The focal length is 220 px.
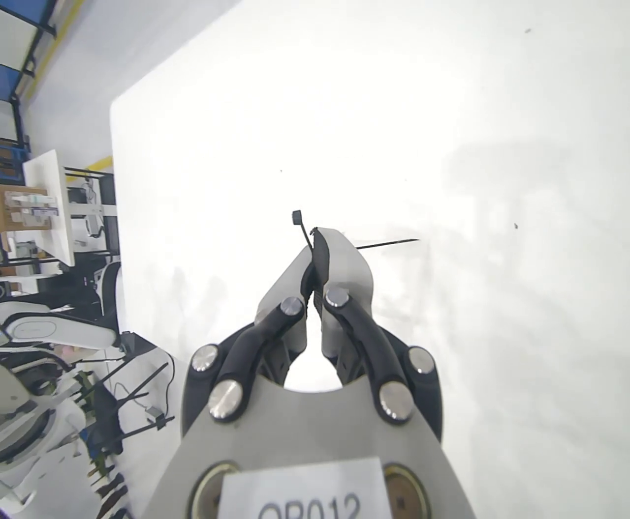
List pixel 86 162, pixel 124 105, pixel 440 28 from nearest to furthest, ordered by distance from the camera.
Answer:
pixel 440 28
pixel 124 105
pixel 86 162

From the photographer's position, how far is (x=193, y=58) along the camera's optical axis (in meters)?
0.339

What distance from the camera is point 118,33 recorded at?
170.1cm

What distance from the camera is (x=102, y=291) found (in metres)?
1.436

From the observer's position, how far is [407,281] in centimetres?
21.6

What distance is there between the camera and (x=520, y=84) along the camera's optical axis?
157 millimetres

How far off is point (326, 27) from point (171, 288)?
1.696 ft

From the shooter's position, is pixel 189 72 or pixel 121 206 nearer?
pixel 189 72

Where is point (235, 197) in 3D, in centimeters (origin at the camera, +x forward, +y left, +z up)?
(33.4, 14.1, 7.2)

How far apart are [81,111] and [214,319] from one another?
10.575ft

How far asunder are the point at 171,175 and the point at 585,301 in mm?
559

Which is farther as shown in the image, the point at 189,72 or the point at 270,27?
the point at 189,72

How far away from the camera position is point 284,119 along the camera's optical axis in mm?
272

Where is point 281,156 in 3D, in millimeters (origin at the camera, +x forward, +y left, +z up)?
(281, 59, 114)

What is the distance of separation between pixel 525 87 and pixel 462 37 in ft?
0.206

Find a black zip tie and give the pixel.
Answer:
(299, 221)

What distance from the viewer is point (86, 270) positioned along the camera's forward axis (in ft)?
5.434

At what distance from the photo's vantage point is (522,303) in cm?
17.2
